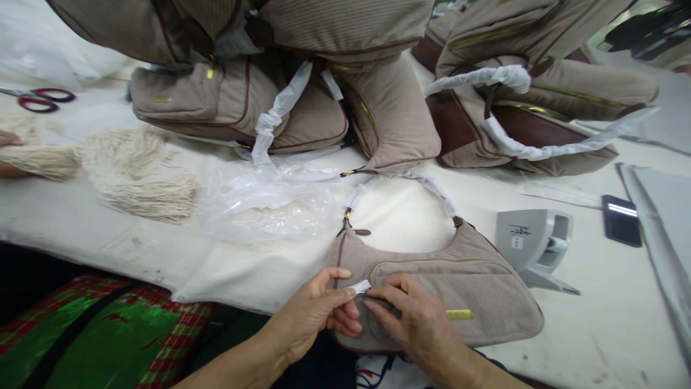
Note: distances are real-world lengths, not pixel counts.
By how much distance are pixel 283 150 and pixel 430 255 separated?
1.439 ft

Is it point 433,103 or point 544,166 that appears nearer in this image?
point 544,166

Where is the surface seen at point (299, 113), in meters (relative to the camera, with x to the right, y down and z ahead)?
(-0.098, -0.220, 0.352)

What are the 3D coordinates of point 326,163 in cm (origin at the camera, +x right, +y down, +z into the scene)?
(-5.7, -11.0, 47.8)

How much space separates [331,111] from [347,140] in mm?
124

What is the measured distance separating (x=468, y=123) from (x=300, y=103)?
0.381 m

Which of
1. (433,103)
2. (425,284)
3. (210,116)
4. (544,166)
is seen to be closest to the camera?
(425,284)

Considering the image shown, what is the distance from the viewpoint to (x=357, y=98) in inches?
13.76

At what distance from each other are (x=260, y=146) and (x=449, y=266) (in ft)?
1.384

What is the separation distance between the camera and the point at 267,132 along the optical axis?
30.3 centimetres

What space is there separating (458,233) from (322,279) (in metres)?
0.304

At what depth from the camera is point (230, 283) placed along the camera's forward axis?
31.3 centimetres

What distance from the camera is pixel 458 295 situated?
241mm

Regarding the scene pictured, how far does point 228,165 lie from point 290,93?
0.230m

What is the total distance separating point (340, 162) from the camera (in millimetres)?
483

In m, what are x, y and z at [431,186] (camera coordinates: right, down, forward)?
(0.220, -0.024, 0.439)

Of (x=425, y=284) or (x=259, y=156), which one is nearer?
(x=425, y=284)

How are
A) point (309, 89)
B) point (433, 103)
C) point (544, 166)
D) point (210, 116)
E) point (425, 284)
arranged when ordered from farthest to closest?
point (433, 103)
point (544, 166)
point (309, 89)
point (210, 116)
point (425, 284)

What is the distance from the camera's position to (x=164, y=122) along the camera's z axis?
0.337m

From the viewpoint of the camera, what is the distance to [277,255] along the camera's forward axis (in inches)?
13.22

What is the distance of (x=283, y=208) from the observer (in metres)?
0.386

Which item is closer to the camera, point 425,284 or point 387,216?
point 425,284

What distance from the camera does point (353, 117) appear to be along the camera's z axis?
38.9 cm
